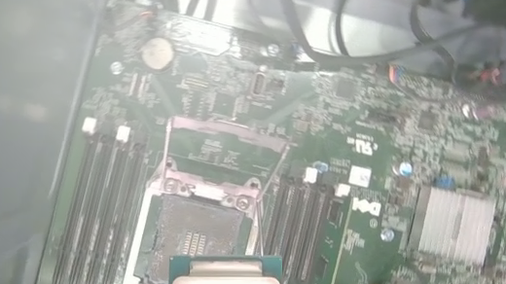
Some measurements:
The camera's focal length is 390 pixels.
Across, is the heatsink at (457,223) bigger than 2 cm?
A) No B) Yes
B
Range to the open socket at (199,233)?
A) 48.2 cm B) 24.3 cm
B
